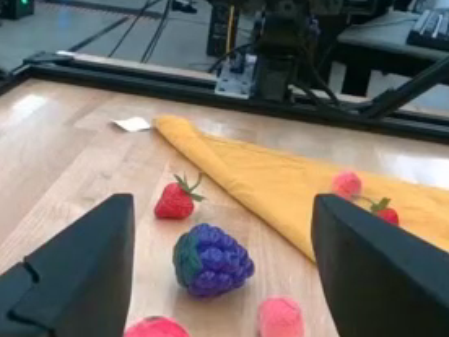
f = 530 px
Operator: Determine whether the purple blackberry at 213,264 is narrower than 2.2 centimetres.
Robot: Nope.
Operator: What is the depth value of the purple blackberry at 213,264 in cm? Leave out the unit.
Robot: 35.3
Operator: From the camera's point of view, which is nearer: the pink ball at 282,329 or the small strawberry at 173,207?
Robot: pink ball
